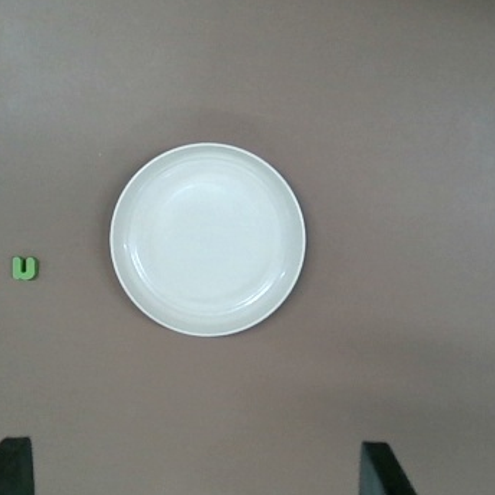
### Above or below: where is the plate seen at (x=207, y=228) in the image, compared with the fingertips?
Above

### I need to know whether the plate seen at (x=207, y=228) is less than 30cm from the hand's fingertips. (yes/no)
No

